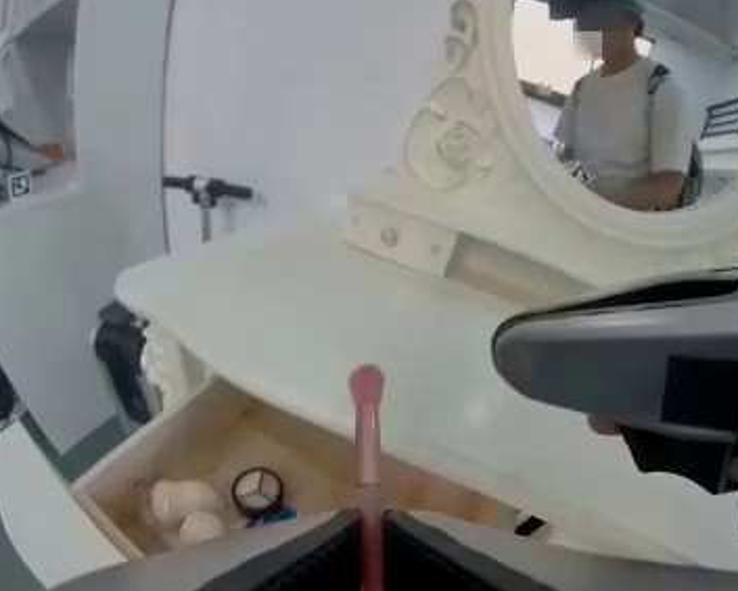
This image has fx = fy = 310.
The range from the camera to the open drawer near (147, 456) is 0.218 m.
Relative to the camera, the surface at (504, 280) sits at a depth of 0.526 m.
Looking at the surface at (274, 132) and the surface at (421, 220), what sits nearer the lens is the surface at (421, 220).
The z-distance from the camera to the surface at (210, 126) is 0.716 m.
